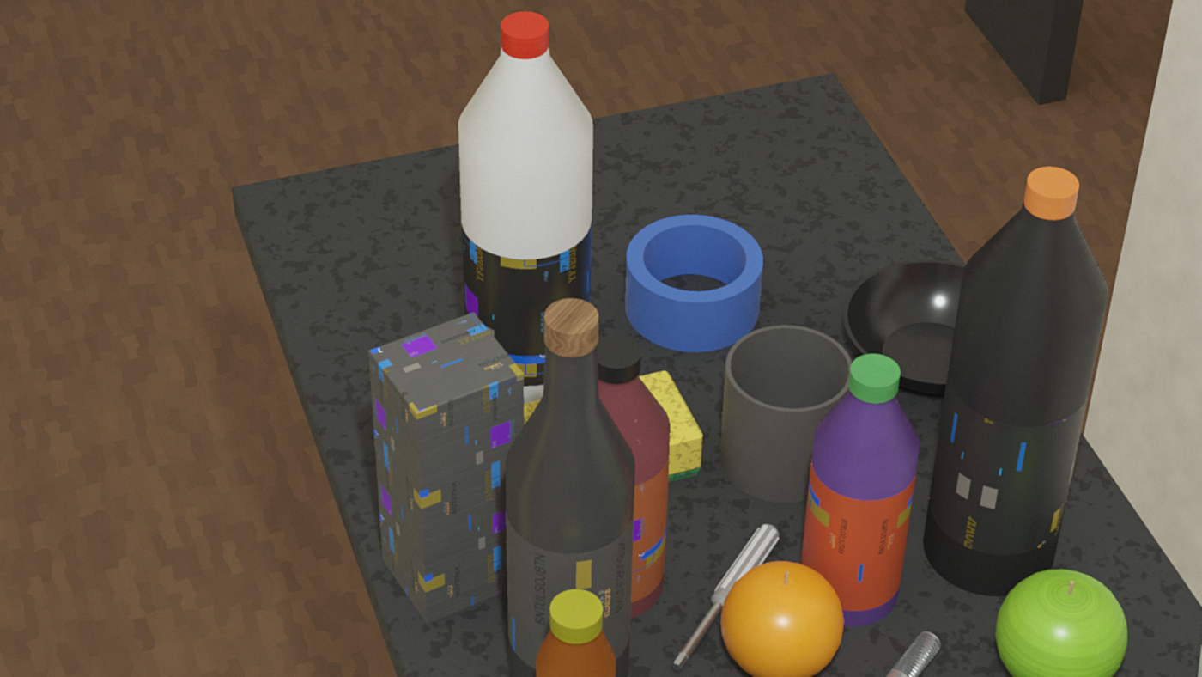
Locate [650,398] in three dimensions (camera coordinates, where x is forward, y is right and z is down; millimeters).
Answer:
(1472, 30, 37)

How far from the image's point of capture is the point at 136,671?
267.3 centimetres

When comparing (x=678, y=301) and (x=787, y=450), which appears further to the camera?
(x=678, y=301)

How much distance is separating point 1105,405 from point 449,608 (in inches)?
40.98

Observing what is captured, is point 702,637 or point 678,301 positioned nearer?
point 702,637

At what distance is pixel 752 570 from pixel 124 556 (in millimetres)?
1450

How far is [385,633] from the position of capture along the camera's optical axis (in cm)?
157.0

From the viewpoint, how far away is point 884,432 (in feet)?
4.793

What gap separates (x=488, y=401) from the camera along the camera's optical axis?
145.4 cm

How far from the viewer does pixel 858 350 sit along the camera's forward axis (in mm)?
1707

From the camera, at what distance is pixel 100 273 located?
3.179 m

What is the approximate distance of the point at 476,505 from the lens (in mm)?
1507

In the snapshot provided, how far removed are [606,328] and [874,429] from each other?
35.7cm

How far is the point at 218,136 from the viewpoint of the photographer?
11.174ft

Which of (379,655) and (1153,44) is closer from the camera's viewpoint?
(379,655)

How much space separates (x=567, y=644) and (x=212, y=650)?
1.403 metres

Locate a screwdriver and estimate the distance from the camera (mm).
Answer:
[737,570], 1574 mm

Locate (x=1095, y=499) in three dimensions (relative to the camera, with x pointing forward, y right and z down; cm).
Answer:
(164.7, 34.0, 11.0)
